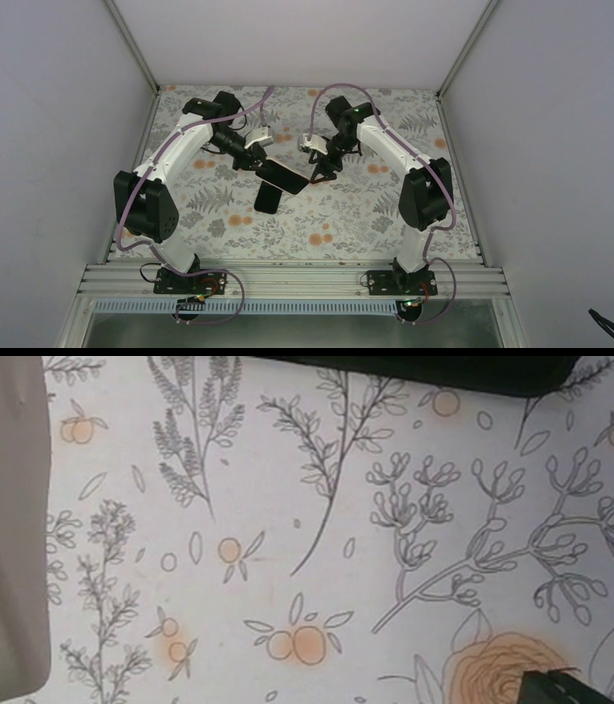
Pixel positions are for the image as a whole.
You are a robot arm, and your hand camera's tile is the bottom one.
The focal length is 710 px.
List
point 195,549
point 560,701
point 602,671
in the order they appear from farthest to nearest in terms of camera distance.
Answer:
point 195,549
point 602,671
point 560,701

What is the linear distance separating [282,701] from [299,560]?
0.156ft

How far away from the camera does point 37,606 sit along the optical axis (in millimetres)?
91

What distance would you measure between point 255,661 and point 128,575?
56 millimetres

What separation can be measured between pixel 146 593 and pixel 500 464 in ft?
0.43

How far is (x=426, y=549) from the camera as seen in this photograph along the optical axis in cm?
24.1

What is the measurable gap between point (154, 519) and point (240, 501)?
33mm

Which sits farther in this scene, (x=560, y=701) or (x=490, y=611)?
(x=490, y=611)

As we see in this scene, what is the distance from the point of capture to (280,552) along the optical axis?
0.25 meters

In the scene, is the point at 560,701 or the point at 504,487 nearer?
the point at 560,701

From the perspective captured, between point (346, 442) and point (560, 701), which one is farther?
point (346, 442)

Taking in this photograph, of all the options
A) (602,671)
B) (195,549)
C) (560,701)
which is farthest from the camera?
(195,549)

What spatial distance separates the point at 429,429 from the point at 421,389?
1.4cm

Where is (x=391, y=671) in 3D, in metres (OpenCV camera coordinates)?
(0.027, 0.046, 0.240)

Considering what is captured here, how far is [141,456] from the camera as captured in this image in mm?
258

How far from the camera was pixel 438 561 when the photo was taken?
0.24 m

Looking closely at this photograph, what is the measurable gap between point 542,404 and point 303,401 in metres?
0.08

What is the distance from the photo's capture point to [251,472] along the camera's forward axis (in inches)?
9.90

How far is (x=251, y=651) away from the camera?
24.8cm

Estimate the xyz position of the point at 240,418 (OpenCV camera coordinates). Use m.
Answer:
(-0.024, -0.040, 0.253)

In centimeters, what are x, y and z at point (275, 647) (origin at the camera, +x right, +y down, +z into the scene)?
(-1.1, 3.9, 24.6)

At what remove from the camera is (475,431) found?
24.1cm

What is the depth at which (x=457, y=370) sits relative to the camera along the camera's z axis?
0.23m
